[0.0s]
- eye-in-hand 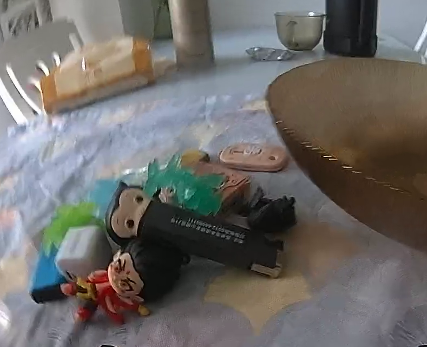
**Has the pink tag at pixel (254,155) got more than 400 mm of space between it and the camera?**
No.

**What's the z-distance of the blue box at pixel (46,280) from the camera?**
186 mm.

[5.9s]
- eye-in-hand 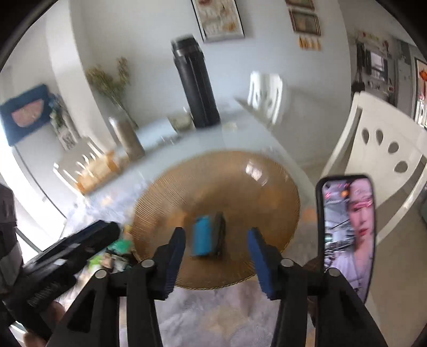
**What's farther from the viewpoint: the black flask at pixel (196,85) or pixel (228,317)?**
The black flask at pixel (196,85).

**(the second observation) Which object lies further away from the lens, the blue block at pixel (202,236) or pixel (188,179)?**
Pixel (188,179).

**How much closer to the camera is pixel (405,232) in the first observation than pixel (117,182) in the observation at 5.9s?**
356 mm.

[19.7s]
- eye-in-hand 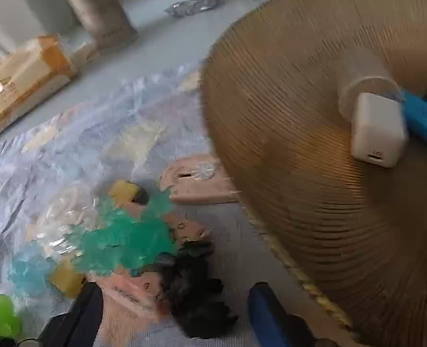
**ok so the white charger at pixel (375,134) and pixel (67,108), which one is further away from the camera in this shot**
Pixel (67,108).

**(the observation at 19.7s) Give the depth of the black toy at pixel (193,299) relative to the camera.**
102 mm.

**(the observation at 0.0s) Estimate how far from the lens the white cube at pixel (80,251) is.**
185 mm.

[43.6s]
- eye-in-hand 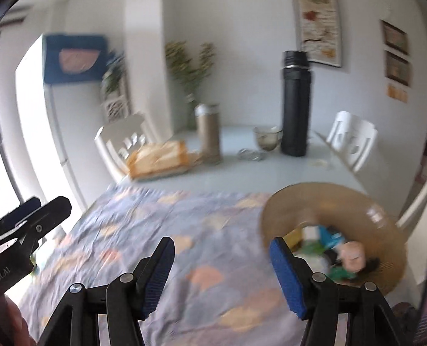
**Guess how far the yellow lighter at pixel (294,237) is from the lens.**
286 mm.

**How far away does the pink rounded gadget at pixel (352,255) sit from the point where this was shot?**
199 mm.

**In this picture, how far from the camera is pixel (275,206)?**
308 mm.

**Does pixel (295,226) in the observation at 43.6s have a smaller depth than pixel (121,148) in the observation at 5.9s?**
Yes.

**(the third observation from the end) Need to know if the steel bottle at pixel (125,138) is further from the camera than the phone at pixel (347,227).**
Yes.

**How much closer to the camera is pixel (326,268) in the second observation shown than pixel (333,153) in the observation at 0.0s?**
153 mm.

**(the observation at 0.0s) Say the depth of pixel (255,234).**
187 mm.

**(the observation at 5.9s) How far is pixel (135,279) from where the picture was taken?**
62 mm.

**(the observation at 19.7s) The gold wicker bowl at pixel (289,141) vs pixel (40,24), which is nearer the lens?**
The gold wicker bowl at pixel (289,141).

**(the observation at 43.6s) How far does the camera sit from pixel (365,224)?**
255 mm.

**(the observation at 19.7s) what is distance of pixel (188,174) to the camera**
171 mm.

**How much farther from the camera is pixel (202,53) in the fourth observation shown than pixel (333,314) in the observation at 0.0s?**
725 mm.

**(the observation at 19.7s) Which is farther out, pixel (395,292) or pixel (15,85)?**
Pixel (15,85).

